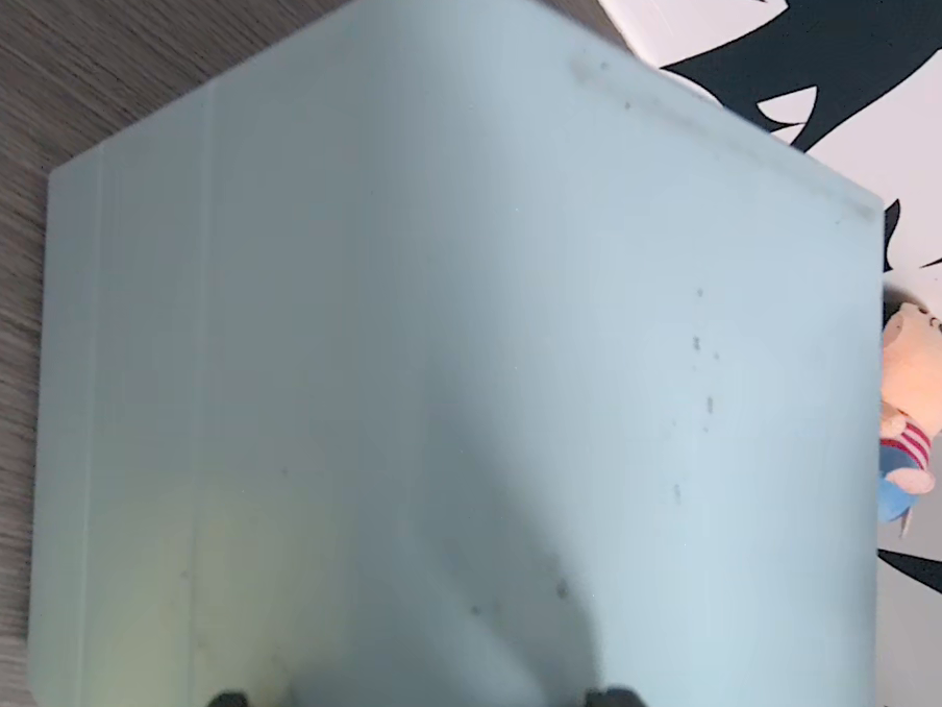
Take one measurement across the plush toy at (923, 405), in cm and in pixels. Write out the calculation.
Actual size ≈ 13.9 cm
Edge pixels: (921, 494), (926, 310)
Size in pixels = √((926 − 921)² + (494 − 310)²) = 184 px
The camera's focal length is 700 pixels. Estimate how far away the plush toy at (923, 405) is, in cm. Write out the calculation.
Depth = focal length × actual size / size in pixels = 700 × 13.9 / 184 = 52.9 cm
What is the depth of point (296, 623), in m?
0.082
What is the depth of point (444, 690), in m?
0.072
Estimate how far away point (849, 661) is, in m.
0.155
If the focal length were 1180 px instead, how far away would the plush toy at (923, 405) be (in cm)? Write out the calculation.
Depth = focal length × actual size / size in pixels = 1180 × 13.9 / 184 = 89.1 cm
